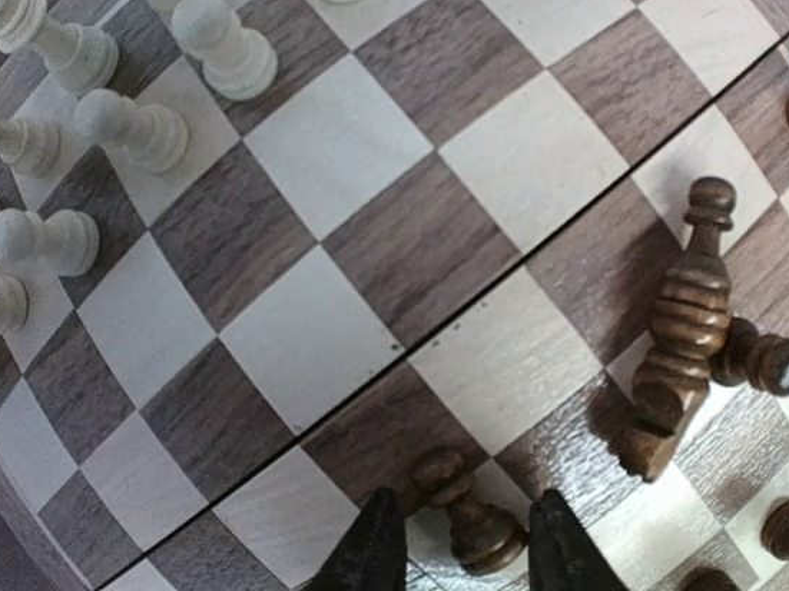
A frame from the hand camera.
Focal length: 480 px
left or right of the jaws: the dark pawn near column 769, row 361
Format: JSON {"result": "right"}
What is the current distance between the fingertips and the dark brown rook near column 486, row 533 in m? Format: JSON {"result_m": 0.008}
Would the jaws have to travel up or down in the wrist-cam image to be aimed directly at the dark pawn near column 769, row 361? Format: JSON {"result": "up"}
